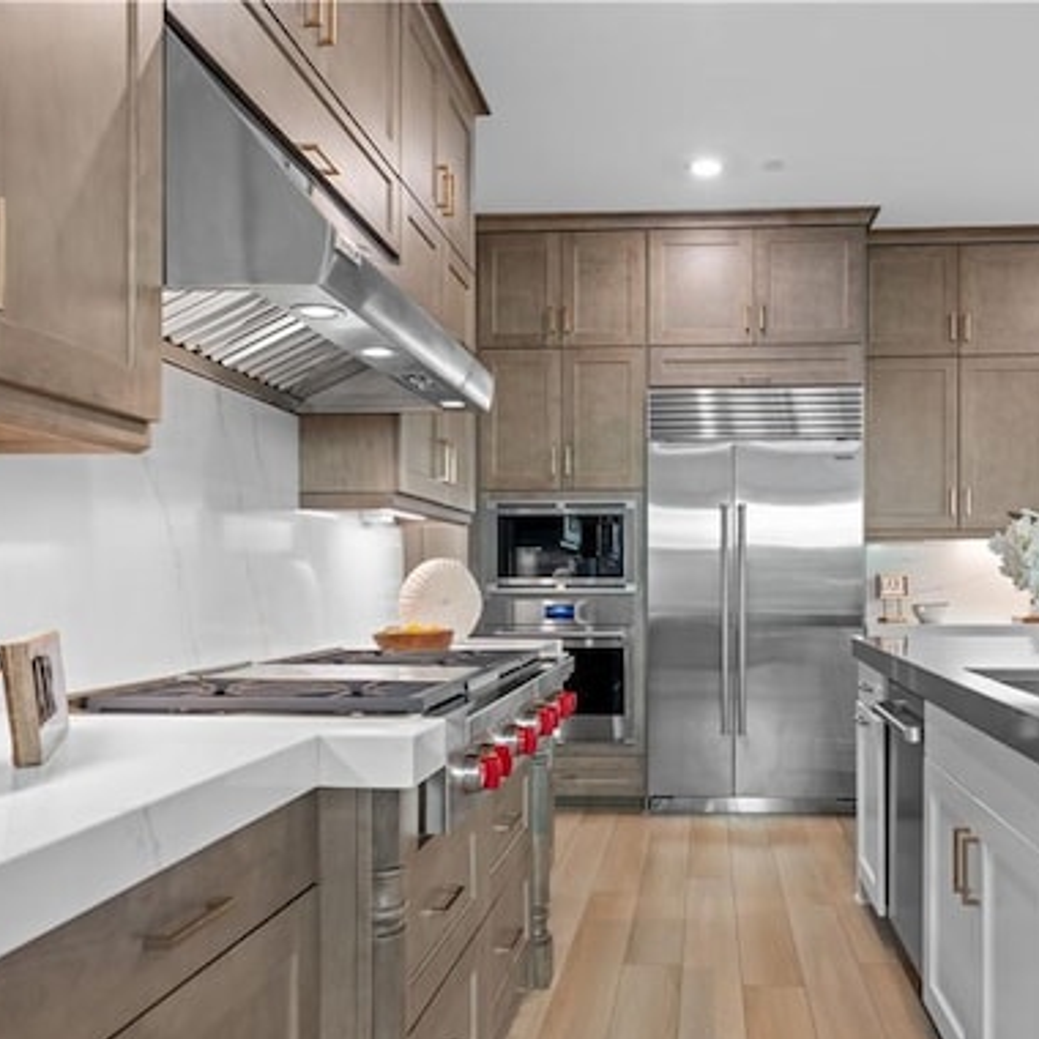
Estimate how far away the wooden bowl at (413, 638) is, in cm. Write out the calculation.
Opposite edges: (373, 638), (453, 638)
True size ≈ 22.3 cm
Apparent size = 453 - 373 = 80 px
Focal length ≈ 1000 px
Depth = focal length * true size / apparent size = 1000 * 22.3 / 80 = 278.8 cm
